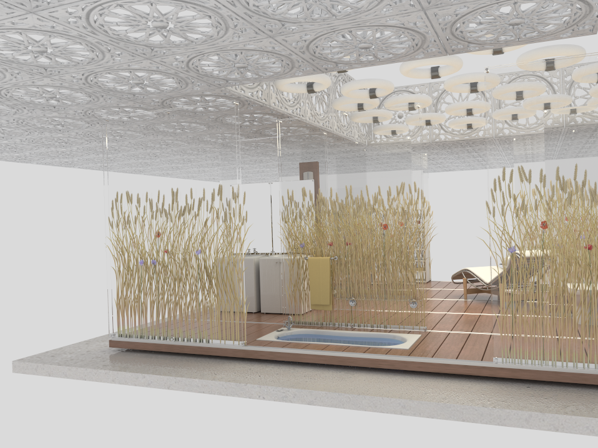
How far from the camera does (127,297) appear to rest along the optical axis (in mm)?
6432

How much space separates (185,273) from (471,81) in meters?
4.25

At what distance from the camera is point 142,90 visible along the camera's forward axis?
602 cm

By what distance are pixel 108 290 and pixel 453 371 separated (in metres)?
4.00

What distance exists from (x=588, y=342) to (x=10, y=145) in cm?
934

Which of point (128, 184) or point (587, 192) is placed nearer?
point (587, 192)

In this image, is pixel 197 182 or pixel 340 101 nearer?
pixel 197 182

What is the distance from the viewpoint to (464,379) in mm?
4995

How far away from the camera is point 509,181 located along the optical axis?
4.78m

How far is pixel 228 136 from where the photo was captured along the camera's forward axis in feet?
19.2

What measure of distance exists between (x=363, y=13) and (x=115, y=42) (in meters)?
1.99

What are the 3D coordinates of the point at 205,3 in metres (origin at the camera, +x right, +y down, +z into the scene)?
(-0.63, -1.49, 3.73)

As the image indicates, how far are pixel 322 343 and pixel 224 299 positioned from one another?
1.14 meters

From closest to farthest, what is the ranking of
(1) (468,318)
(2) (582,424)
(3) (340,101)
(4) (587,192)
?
(2) (582,424)
(4) (587,192)
(1) (468,318)
(3) (340,101)

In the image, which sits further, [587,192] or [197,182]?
[197,182]

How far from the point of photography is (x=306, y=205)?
688 cm

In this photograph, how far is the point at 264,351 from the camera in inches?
227

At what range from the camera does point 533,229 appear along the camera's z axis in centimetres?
471

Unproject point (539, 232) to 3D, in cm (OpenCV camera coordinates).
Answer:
(204, 7, 470)

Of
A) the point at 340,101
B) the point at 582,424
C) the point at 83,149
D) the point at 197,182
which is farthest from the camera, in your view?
the point at 83,149

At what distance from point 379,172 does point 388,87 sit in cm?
138

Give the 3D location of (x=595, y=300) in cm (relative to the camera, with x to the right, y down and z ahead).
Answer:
(243, 62, 454)

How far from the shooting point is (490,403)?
4.33 metres
